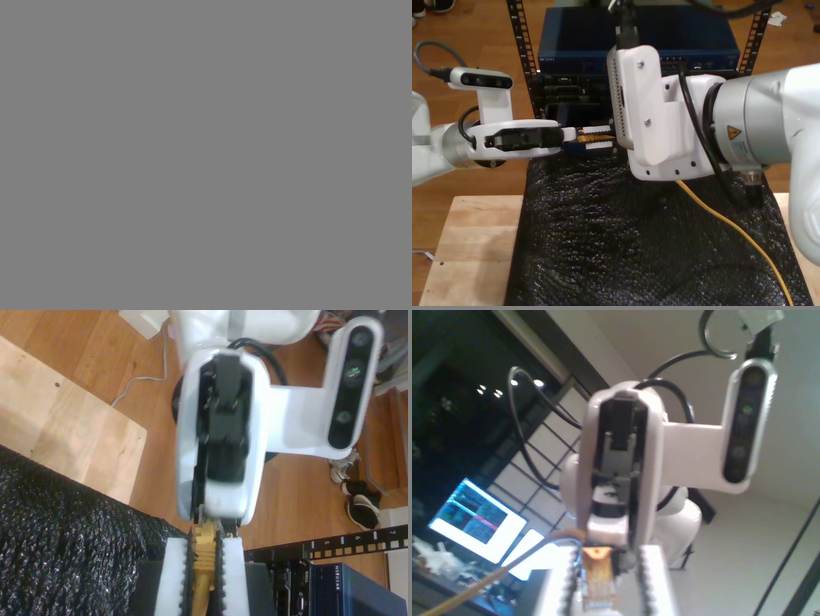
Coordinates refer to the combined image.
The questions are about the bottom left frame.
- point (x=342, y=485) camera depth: 9 ft.
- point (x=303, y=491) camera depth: 8 ft.
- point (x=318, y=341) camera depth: 11 ft.
